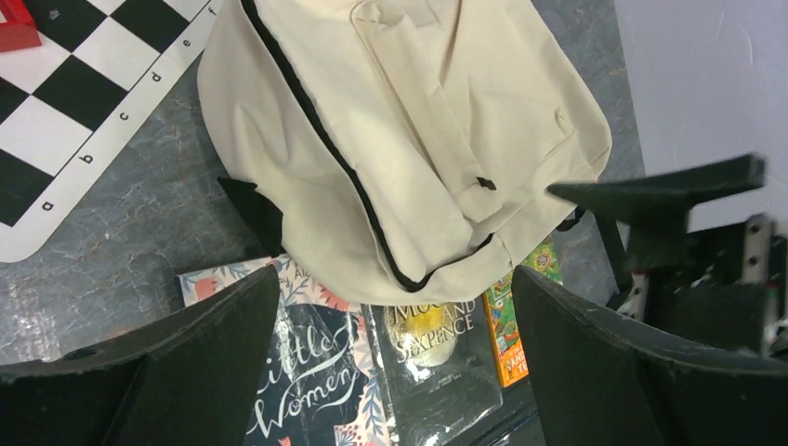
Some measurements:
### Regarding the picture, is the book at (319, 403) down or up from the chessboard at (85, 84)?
down

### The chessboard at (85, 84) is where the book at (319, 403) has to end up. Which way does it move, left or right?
left

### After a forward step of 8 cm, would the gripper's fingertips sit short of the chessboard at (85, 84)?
yes

